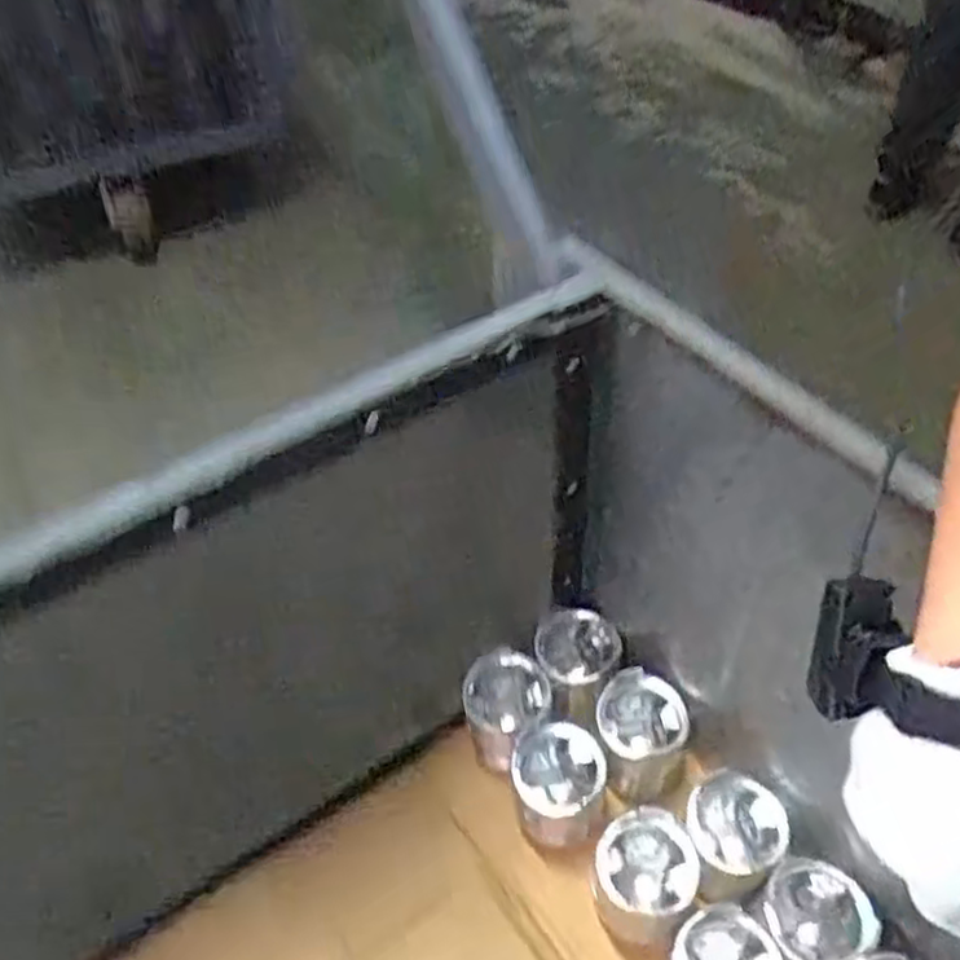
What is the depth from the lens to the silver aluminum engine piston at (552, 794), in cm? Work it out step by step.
Edge pixels: (558, 721), (558, 851)
Physical size parallel to the image plane ≈ 12.1 cm
Size in pixels = 851 - 721 = 130 px
Focal length ≈ 910 px
Depth = focal length * physical size / size in pixels = 910 * 12.1 / 130 = 84.7 cm
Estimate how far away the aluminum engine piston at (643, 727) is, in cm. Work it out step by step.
Edge pixels: (639, 666), (639, 804)
Physical size parallel to the image plane ≈ 13.2 cm
Size in pixels = 804 - 666 = 138 px
Depth = focal length * physical size / size in pixels = 910 * 13.2 / 138 = 87.0 cm
